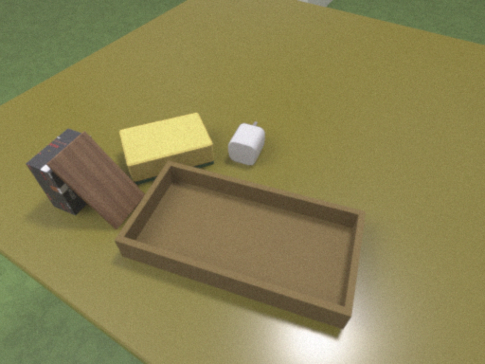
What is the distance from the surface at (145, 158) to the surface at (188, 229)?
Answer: 10.8 cm.
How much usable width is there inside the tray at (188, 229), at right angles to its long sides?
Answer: 11.1 cm.
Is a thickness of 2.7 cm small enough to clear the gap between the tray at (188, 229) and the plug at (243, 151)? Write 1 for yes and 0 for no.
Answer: 1
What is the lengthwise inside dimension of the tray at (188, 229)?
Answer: 23.3 cm.
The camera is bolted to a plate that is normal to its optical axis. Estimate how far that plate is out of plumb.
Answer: 49°.
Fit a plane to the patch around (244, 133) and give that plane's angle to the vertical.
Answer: 88°.
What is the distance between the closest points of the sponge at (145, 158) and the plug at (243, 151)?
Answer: 2.2 cm.
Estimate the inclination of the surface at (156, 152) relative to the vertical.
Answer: 88°.
